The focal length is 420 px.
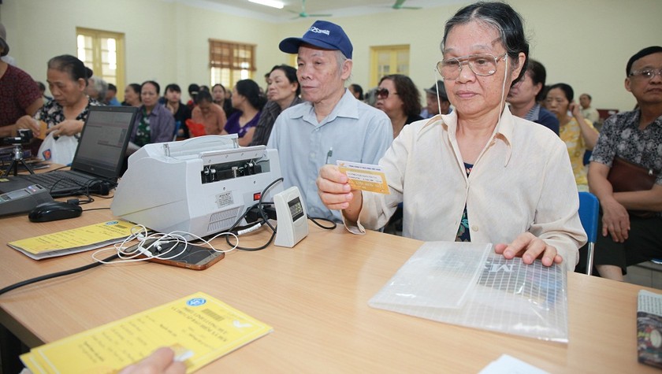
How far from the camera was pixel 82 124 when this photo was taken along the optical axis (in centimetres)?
235

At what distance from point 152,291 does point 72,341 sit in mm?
208

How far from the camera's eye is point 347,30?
10258 millimetres

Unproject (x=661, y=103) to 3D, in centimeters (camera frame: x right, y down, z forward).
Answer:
(175, -44, 220)

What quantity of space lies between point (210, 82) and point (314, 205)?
8992 mm

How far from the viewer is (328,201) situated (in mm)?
1146

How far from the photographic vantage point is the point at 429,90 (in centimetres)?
498

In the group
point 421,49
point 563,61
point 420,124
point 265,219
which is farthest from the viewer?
point 421,49

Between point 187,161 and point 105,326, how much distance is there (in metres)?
0.49

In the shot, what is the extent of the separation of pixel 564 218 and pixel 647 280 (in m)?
2.48

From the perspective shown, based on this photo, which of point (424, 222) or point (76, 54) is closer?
point (424, 222)

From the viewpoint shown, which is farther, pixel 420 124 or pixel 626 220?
pixel 626 220

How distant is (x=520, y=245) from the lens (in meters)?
0.96

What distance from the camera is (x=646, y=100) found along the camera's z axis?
2.22 metres

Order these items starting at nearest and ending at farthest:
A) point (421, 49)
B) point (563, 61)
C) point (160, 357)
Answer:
point (160, 357), point (563, 61), point (421, 49)

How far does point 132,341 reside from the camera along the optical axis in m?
0.67

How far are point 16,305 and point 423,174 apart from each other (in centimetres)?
112

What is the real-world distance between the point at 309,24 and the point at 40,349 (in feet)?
36.4

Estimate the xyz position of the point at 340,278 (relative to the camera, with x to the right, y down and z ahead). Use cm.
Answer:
(2, 21, 94)

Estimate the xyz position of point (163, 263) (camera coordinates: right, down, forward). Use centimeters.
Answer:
(-40, 18, 100)

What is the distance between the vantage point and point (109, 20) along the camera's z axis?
8266mm

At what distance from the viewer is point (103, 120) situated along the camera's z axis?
186cm

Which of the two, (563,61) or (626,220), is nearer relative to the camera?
(626,220)
